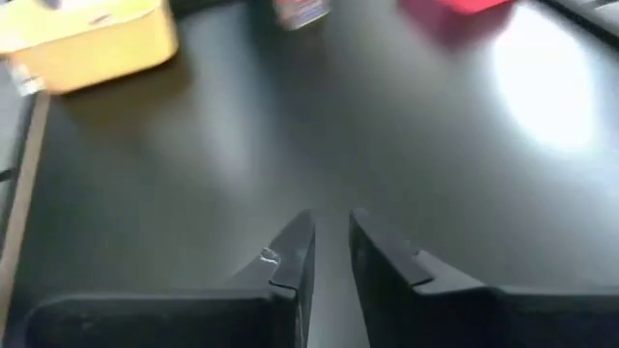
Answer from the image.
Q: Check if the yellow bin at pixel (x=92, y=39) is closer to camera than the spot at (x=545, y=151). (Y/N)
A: N
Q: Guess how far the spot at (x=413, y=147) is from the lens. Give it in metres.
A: Depth: 0.330 metres.
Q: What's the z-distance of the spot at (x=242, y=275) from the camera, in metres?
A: Looks like 0.063 metres.
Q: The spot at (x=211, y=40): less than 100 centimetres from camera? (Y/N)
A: Y
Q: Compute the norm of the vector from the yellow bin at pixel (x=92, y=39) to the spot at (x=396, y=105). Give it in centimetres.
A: Roughly 37.3 centimetres.
